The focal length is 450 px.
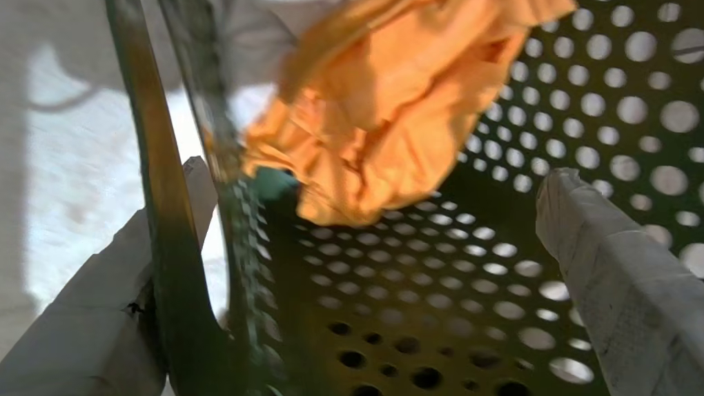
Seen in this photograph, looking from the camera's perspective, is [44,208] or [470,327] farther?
[44,208]

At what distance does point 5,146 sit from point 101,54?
4.49 inches

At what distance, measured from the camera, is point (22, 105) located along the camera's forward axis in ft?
1.217

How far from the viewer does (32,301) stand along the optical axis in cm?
41.4

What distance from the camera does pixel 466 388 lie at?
237 mm

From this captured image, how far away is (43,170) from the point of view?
389mm

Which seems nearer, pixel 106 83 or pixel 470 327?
pixel 470 327

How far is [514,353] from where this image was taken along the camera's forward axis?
0.250m

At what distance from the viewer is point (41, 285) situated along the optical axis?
413 mm

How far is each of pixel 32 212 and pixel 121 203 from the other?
0.074 metres

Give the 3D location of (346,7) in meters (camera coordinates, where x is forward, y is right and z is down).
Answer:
(0.288, -0.004, -0.121)

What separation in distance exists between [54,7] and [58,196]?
16.2 centimetres

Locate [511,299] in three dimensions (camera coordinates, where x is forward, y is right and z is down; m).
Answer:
(0.291, 0.102, 0.065)

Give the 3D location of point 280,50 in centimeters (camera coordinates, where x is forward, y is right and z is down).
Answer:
(31.1, -5.0, -10.2)

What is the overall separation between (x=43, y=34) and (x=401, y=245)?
343 mm

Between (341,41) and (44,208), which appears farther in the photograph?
(44,208)

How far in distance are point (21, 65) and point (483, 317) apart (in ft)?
1.344

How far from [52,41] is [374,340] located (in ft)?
1.168

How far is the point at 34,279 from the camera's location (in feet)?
1.342

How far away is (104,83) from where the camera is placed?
391 mm

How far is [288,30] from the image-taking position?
303mm
